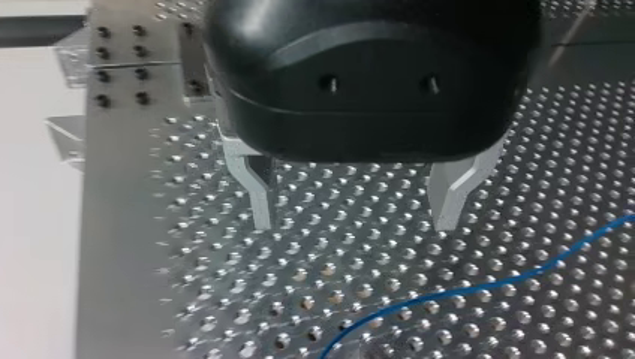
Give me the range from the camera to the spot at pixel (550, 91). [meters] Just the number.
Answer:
0.458
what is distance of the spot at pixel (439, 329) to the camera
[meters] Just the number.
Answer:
0.291
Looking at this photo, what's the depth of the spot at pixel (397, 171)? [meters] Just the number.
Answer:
0.366
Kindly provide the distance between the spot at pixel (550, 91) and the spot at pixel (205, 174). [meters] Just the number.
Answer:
0.349
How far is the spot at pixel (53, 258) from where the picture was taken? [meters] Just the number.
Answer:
0.300
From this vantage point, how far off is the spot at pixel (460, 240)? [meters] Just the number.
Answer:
0.334
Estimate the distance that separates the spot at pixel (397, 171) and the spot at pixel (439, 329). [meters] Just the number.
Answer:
0.130
